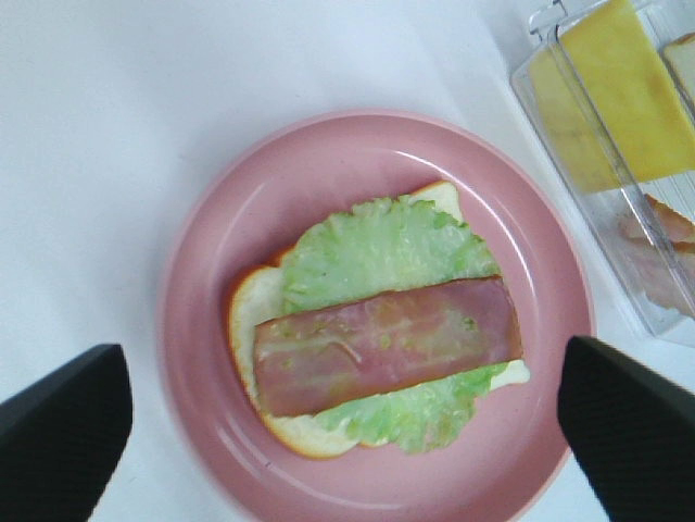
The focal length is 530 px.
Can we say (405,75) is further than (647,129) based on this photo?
Yes

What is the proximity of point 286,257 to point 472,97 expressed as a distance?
5.66 inches

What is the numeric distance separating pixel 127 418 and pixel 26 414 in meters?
0.04

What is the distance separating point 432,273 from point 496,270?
0.04 meters

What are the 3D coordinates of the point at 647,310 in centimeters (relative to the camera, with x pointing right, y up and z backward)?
(17.3, -4.2, -30.9)

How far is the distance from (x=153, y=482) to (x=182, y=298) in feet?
0.28

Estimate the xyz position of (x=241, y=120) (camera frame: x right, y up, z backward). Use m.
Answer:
(-0.052, 0.058, -0.268)

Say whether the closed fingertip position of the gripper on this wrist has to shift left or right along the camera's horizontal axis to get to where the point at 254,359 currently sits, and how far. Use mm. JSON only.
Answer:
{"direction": "left", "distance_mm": 39}

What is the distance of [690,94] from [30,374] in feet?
1.28

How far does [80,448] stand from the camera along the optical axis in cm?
9.9

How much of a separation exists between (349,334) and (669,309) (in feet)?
0.60

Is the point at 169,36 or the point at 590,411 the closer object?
the point at 590,411

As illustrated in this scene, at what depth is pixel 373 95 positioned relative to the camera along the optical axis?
286 mm

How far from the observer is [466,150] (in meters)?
0.27

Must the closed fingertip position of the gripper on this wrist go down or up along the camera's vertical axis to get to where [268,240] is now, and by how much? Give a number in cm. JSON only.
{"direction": "up", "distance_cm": 3.0}

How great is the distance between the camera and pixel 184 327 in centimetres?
24.0

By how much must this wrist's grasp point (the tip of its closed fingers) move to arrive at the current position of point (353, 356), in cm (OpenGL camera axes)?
(0.4, -2.1, -11.8)

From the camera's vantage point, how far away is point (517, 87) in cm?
30.4

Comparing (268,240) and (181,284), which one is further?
(268,240)

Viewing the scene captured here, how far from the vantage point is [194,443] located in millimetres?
230

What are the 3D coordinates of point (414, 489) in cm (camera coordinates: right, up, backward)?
(3.4, -12.4, -26.6)

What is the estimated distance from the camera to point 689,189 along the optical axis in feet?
1.08

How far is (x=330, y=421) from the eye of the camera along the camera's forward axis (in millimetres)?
241

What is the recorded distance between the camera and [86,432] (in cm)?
10.1

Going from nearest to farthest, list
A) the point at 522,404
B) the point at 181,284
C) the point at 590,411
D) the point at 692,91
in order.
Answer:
the point at 590,411, the point at 181,284, the point at 522,404, the point at 692,91

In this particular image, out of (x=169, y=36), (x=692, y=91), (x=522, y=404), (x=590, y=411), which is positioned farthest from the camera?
(x=692, y=91)

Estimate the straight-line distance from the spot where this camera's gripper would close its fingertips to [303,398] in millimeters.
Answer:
121
